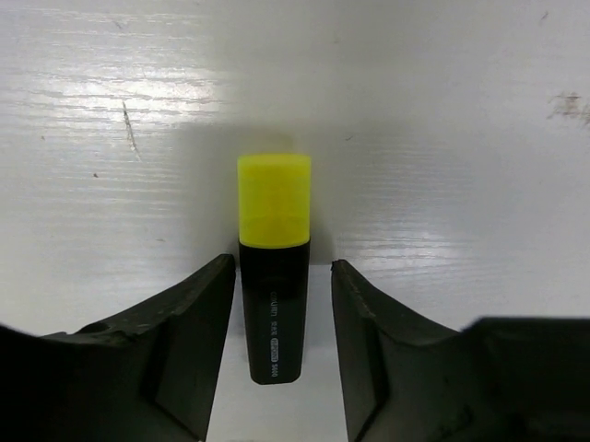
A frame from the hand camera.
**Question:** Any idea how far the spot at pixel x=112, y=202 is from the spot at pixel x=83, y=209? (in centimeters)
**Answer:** 1.1 centimeters

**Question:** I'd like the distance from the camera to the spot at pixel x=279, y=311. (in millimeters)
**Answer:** 141 millimeters

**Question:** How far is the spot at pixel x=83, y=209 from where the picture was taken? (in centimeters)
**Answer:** 13.5 centimeters

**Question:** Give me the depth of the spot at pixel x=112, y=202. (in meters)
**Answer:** 0.135 meters

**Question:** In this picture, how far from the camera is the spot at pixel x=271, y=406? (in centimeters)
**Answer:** 18.4 centimeters

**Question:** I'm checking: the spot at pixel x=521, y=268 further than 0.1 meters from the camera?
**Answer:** yes

